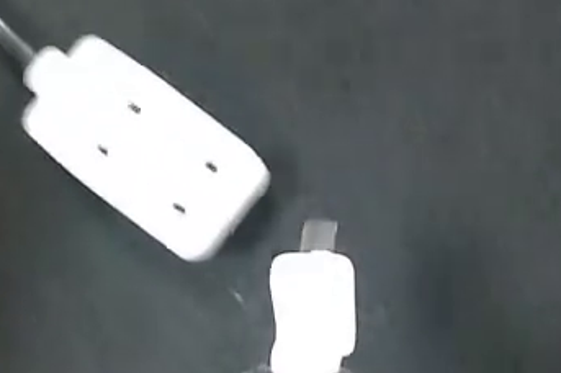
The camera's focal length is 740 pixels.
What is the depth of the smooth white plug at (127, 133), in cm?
16.7
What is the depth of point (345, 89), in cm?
18.7
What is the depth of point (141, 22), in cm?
18.3
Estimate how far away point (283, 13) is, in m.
0.185
